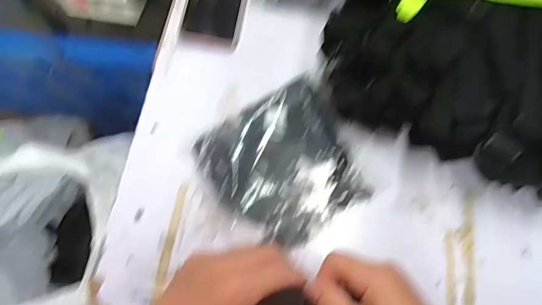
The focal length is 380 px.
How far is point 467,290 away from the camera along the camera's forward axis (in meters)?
0.412

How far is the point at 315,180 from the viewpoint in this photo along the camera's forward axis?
45.5 cm

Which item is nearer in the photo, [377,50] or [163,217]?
[377,50]

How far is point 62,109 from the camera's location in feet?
3.329

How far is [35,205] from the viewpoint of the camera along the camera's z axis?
2.529 ft

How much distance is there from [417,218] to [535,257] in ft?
0.450

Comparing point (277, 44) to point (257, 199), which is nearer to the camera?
point (257, 199)

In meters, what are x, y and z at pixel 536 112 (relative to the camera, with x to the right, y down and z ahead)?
(0.256, -0.038, 0.339)

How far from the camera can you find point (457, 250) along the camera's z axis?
42.4cm

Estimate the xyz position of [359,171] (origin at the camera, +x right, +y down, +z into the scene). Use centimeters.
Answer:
(10.7, 2.3, 45.3)

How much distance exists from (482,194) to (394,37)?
0.216m

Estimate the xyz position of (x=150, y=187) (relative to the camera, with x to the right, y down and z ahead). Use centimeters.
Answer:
(-13.8, 4.0, 47.5)

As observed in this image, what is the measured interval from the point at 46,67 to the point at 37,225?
1.031ft

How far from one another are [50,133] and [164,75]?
752 millimetres

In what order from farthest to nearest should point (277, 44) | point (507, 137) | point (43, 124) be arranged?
point (43, 124), point (277, 44), point (507, 137)

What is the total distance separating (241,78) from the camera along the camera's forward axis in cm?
50.7

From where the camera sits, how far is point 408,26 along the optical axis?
1.173ft

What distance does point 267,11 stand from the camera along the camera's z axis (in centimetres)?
51.0

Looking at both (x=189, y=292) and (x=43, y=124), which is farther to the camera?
(x=43, y=124)

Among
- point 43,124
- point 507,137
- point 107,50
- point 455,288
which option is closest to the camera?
point 507,137

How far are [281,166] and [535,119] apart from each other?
0.898 feet

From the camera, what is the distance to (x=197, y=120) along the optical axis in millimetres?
496

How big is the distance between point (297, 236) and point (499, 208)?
0.779ft
